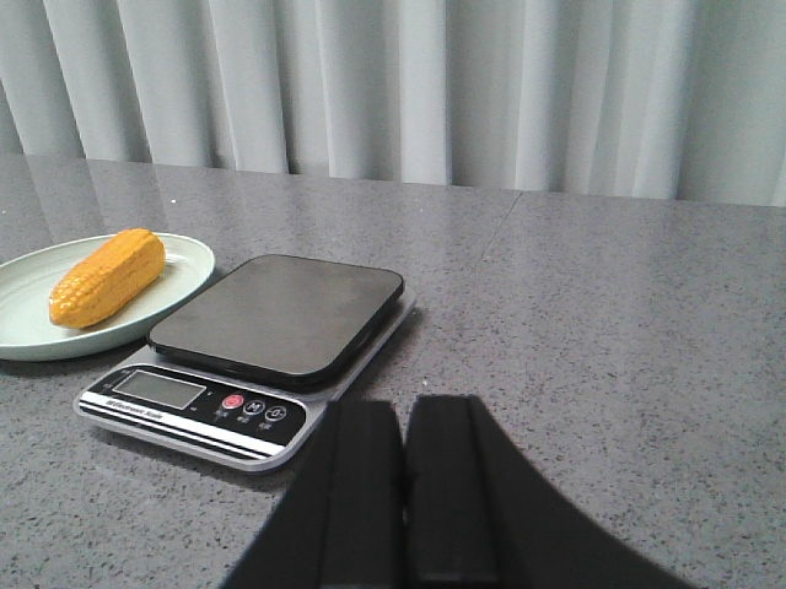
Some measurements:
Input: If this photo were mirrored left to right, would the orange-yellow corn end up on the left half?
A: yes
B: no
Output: B
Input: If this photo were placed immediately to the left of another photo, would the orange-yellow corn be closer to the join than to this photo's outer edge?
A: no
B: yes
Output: A
